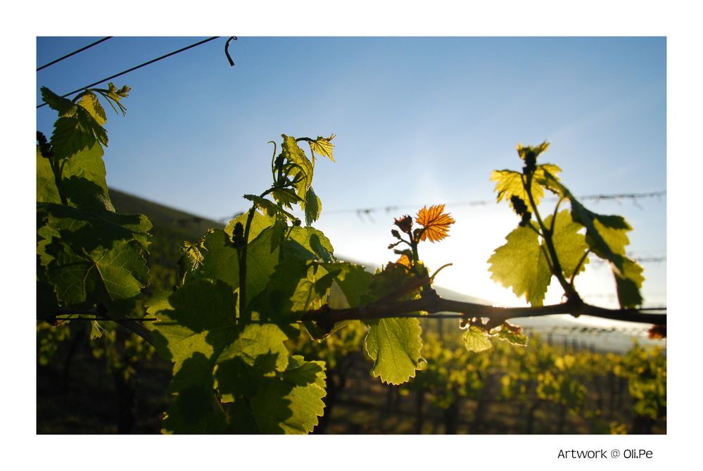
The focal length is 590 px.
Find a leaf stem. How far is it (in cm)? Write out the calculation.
Pixel: (243, 262)
Edge pixels: (240, 322), (261, 193)
Apparent size = √((261 - 240)² + (322 - 193)²) = 131 px
Physical size ≈ 12.8 cm
Distance from the camera = focal length × physical size / apparent size = 590 × 12.8 / 131 = 57.6 cm
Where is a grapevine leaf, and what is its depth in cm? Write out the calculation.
Pixel: (212, 327)
Edge pixels: (150, 309), (286, 350)
Apparent size = √((286 - 150)² + (350 - 309)²) = 142 px
Physical size ≈ 13.4 cm
Distance from the camera = focal length × physical size / apparent size = 590 × 13.4 / 142 = 55.7 cm
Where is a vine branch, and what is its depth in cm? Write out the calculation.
Pixel: (469, 311)
Edge pixels: (302, 314), (666, 317)
Apparent size = √((666 - 302)² + (317 - 314)²) = 364 px
Physical size ≈ 30.2 cm
Distance from the camera = focal length × physical size / apparent size = 590 × 30.2 / 364 = 49.0 cm
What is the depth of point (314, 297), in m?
0.568
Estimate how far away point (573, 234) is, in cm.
60.2
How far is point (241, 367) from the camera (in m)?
0.544
